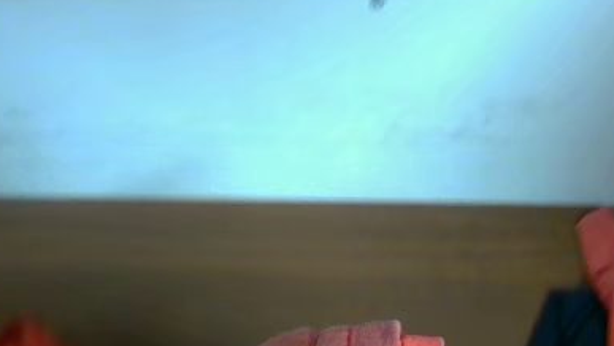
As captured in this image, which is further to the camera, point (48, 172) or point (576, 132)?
point (48, 172)

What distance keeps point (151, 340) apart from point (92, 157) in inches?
12.29

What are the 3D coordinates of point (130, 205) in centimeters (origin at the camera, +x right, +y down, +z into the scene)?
(-29.1, 5.5, 86.6)

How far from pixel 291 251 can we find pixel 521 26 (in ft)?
1.421

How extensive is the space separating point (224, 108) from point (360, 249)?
0.283 m

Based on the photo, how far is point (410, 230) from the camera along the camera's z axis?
30.49 inches

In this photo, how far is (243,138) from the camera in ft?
2.511

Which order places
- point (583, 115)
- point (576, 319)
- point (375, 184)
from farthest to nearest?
1. point (375, 184)
2. point (583, 115)
3. point (576, 319)

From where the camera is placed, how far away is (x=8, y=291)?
2.463 feet

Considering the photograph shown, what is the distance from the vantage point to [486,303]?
668 mm

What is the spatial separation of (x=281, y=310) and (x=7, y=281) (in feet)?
1.353

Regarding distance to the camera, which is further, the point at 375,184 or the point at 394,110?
the point at 375,184

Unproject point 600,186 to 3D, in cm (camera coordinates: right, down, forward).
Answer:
(44.4, 2.0, 75.6)

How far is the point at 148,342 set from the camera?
0.668 m

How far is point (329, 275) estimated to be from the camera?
72.6 centimetres

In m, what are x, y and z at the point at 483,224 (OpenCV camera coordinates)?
(0.269, 0.079, 0.770)

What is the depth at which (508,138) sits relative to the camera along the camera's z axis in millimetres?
716

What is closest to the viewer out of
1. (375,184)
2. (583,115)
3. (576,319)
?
(576,319)

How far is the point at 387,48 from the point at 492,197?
1.016 feet

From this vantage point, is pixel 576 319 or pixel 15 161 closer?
pixel 576 319

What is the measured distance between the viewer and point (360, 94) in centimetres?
69.4

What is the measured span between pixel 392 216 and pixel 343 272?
0.430 ft

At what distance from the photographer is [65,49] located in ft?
2.276
